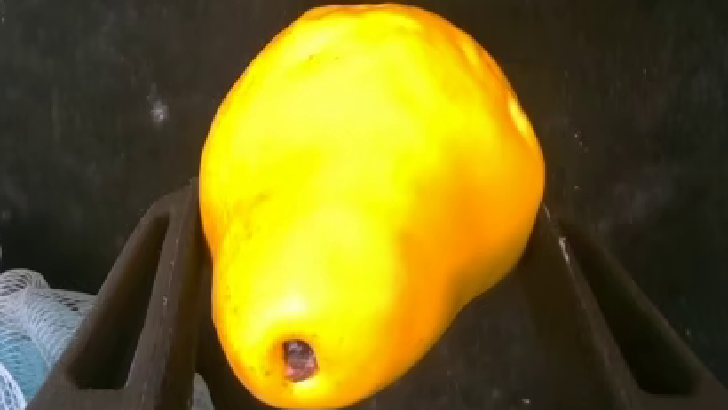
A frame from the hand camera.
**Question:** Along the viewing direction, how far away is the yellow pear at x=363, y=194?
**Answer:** 8.8 cm

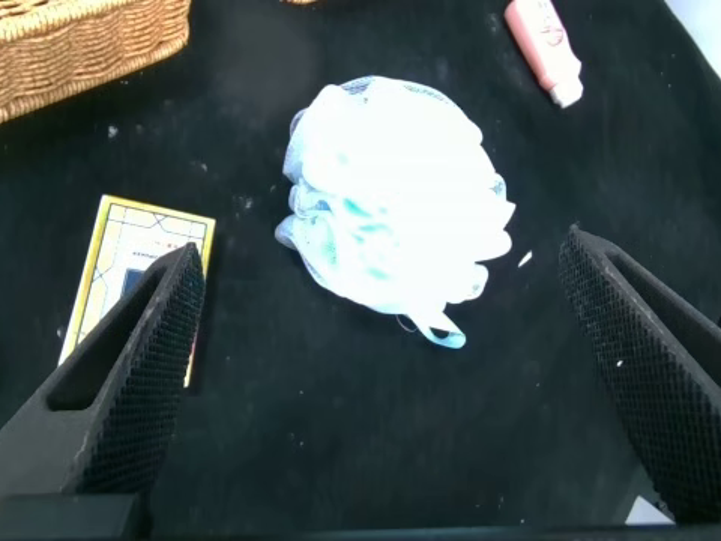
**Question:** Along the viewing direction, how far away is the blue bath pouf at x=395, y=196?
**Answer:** 25.6 cm

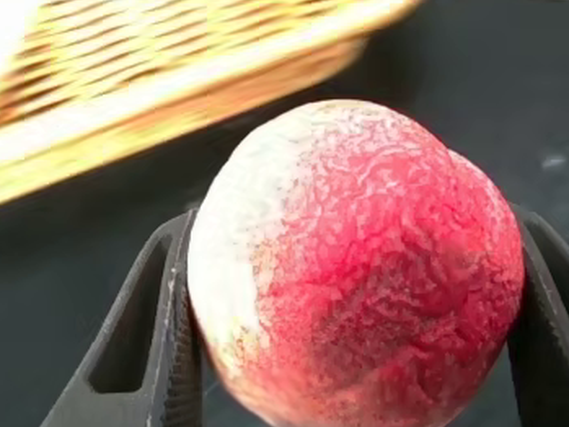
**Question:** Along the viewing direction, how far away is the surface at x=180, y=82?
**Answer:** 15.1 cm

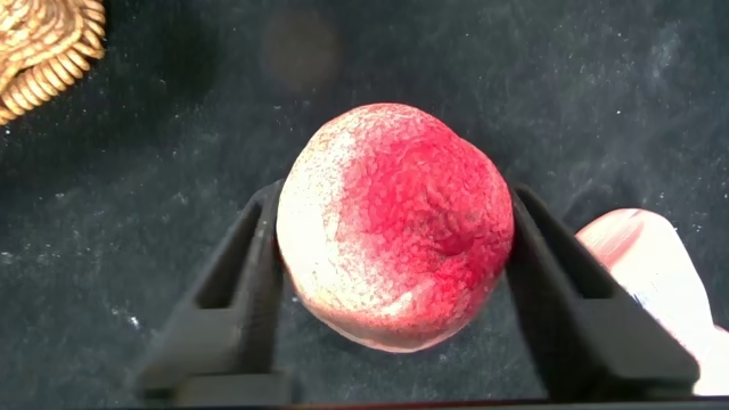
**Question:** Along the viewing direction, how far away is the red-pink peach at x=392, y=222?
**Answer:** 7.9 cm

